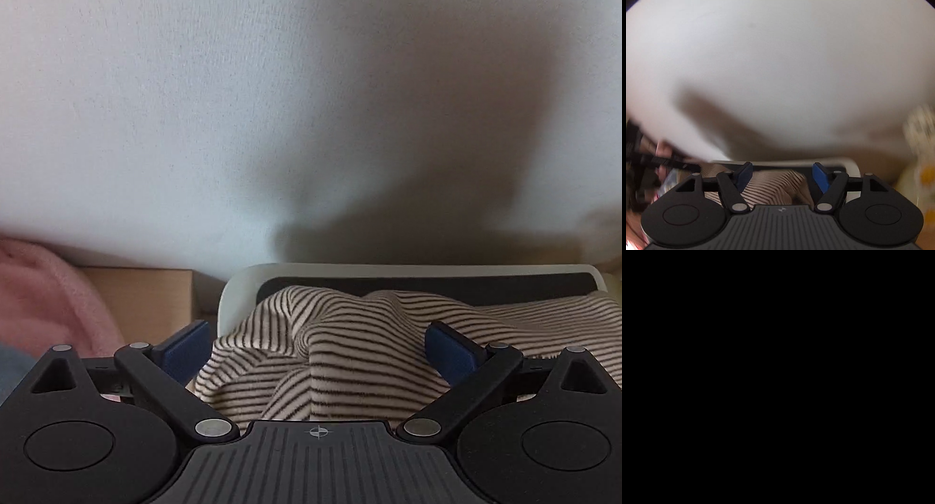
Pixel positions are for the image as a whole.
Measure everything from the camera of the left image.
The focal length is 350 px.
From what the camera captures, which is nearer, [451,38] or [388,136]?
[451,38]

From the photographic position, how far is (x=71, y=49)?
0.128 metres

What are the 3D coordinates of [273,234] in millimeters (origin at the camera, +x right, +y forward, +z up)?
(-36, 343, 17)

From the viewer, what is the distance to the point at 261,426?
0.206ft

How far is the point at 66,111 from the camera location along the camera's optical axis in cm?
16.5

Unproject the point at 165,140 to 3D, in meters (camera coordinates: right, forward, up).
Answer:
(-0.096, 0.209, 0.073)

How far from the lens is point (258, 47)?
0.504 ft

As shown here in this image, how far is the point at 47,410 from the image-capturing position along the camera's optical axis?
0.182ft

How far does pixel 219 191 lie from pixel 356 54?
0.157 meters

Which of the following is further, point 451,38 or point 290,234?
point 290,234

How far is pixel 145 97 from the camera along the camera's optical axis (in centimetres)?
17.3

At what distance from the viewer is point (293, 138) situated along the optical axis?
224 millimetres

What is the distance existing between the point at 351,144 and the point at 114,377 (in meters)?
0.203

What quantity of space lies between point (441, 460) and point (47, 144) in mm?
270

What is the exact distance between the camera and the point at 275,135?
0.722 feet

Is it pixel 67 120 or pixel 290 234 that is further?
pixel 290 234
